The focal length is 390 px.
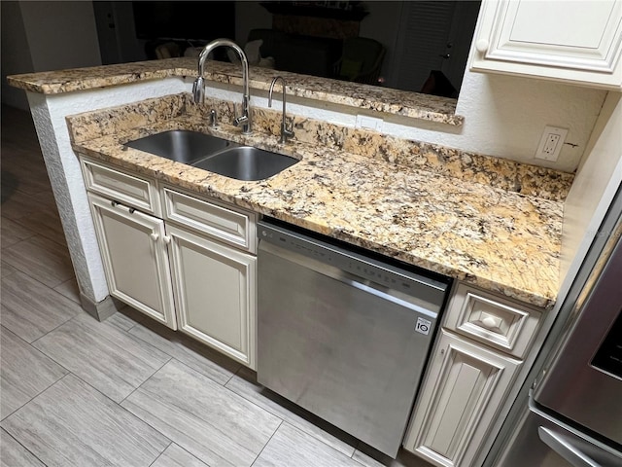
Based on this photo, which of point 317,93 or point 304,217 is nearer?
point 304,217

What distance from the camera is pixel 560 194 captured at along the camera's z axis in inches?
51.3

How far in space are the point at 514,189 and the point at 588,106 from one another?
0.32 metres

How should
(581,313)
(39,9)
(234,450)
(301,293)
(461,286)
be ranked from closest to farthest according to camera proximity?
(581,313)
(461,286)
(301,293)
(234,450)
(39,9)

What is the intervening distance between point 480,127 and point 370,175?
41 centimetres

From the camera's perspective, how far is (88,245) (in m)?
1.77

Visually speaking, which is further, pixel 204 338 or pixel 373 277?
pixel 204 338

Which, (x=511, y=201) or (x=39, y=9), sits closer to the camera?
(x=511, y=201)

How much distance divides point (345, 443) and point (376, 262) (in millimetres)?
848

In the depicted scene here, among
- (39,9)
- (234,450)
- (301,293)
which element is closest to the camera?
(301,293)

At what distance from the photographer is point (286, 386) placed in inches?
57.6

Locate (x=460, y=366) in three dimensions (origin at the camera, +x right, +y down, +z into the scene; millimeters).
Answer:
(418, 372, 1090)

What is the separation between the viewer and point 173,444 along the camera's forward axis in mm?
1442

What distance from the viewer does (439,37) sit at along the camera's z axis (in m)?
4.16

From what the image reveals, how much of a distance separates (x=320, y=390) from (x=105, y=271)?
119cm

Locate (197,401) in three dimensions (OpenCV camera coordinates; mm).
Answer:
(-468, 692, 1604)

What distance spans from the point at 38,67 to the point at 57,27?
531 millimetres

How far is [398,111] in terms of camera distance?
1.44 meters

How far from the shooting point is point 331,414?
1395 millimetres

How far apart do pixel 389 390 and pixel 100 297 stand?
148cm

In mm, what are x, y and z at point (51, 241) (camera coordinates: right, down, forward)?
(-1685, 54, 2527)

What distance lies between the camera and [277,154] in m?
1.63

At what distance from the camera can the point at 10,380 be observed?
5.32ft
